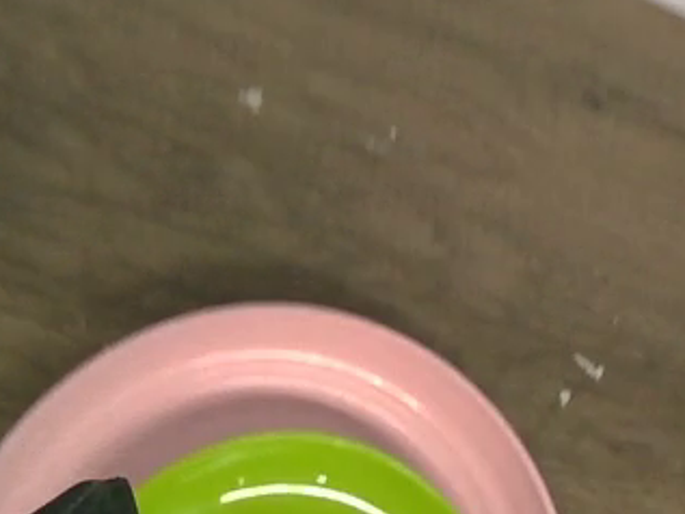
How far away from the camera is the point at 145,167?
0.333 m

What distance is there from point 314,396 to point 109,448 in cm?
7.2

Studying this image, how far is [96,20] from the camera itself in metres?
0.351

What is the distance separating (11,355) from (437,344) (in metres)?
0.156

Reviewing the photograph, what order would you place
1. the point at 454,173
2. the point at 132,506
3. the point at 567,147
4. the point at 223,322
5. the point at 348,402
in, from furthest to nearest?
1. the point at 567,147
2. the point at 454,173
3. the point at 348,402
4. the point at 223,322
5. the point at 132,506

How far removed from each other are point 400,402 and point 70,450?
0.114 m

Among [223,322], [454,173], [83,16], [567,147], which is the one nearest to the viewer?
[223,322]

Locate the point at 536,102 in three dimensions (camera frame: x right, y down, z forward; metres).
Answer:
(0.097, -0.077, 0.411)

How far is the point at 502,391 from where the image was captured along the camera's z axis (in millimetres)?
344

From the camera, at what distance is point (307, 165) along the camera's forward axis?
356 millimetres

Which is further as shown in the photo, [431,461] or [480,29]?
[480,29]

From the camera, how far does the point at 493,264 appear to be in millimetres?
367

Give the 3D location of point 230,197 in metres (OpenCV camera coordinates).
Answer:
(-0.043, -0.024, 0.340)

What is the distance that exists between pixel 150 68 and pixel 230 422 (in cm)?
14.8

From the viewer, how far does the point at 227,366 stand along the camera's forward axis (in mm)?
299

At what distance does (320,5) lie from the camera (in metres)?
0.391

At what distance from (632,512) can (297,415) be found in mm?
147

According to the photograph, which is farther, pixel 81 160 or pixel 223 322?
pixel 81 160

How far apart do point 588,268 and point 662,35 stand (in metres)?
0.169

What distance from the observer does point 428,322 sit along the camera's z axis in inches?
13.61

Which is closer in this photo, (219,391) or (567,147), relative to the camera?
(219,391)

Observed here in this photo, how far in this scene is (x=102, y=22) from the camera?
35.2 centimetres

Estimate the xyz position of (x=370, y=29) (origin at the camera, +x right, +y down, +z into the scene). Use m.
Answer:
(0.014, -0.107, 0.395)
